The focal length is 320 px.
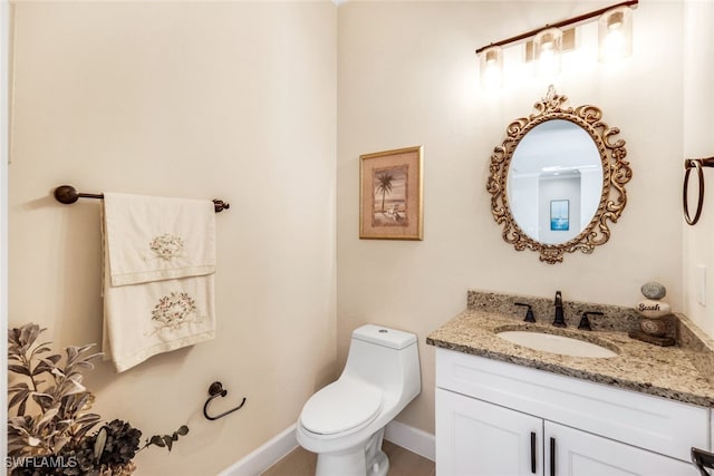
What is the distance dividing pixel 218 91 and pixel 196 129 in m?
0.22

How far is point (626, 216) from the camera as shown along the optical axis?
132cm

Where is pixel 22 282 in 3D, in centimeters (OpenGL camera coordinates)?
(-104, -14, -100)

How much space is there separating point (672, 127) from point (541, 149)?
44cm

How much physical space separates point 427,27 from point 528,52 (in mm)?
603

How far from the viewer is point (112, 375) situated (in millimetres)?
1180

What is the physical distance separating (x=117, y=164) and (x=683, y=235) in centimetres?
214

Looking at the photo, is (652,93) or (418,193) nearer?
(652,93)

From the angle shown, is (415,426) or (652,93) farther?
(415,426)

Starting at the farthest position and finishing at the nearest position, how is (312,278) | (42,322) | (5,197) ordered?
(312,278) → (42,322) → (5,197)

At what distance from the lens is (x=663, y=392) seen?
0.87 m

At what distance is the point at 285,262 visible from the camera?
5.99ft

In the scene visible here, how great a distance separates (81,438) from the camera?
976mm

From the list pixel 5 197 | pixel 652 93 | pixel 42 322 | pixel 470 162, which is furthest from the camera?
pixel 470 162

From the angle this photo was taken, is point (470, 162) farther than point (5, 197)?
Yes

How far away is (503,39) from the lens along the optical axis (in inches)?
61.9

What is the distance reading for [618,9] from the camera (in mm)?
1243

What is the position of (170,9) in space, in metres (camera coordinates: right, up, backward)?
(-0.77, 0.94, -1.33)

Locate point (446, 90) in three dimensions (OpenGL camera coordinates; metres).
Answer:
(0.48, 0.79, -1.74)

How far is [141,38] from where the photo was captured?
1252mm

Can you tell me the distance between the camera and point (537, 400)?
1071 mm

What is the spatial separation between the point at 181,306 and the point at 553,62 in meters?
1.88

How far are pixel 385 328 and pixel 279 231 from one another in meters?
0.85
